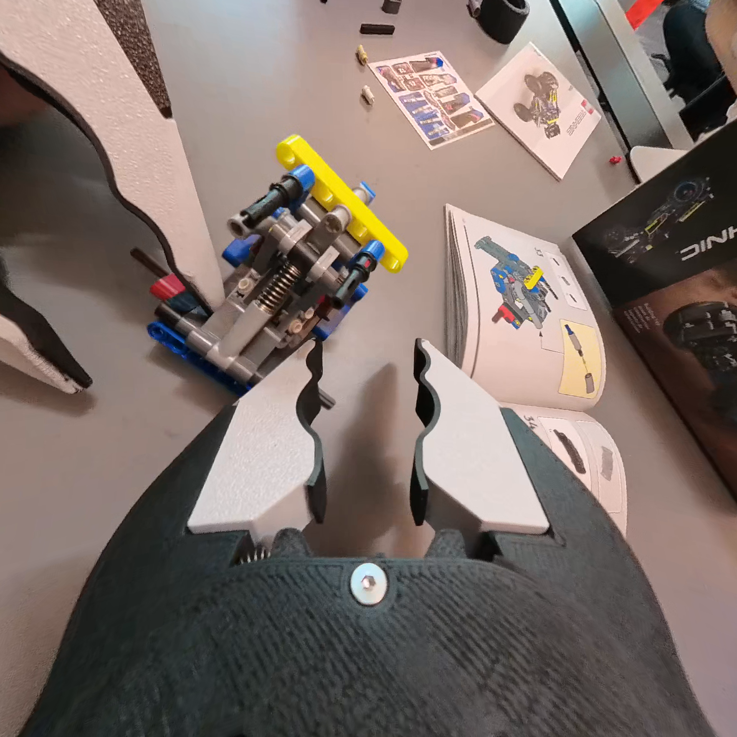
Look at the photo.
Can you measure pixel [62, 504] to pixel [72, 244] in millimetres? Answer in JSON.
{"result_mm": 106}
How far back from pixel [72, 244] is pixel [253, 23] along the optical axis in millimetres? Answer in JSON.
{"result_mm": 67}
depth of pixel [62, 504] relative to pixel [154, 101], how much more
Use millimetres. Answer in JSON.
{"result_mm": 24}
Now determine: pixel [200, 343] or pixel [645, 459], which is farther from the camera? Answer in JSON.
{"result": "pixel [645, 459]"}
